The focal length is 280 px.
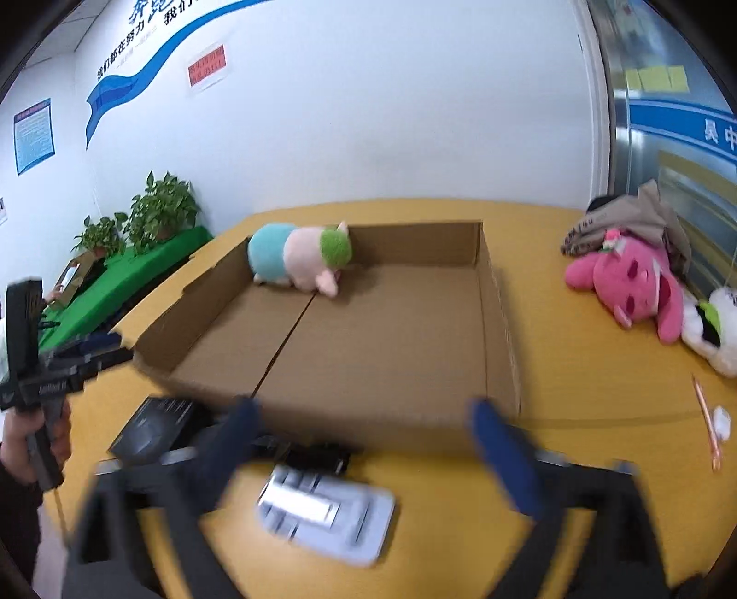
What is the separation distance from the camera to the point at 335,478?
0.200 metres

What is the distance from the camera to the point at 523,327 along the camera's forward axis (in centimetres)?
32.9

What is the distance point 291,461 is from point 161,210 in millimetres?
1257

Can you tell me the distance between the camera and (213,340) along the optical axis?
1.282 ft

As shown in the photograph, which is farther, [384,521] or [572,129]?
[572,129]

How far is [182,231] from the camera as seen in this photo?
3.630 ft

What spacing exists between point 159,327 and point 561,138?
1097 mm

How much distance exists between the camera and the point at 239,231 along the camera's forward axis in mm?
878

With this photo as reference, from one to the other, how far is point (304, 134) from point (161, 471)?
3.393 ft

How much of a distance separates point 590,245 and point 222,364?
0.669 metres

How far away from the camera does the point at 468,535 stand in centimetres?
15.7

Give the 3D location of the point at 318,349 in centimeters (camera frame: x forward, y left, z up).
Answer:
(34.8, 5.8, -4.3)

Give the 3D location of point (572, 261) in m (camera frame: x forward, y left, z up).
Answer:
(0.447, -0.418, 0.110)

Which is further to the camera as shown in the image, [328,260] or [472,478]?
[328,260]

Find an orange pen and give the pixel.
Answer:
(707, 422)

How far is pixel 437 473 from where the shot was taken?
208mm

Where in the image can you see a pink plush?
[631,281]

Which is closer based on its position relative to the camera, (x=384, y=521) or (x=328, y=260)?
(x=384, y=521)

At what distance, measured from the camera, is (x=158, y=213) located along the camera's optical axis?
0.932 m
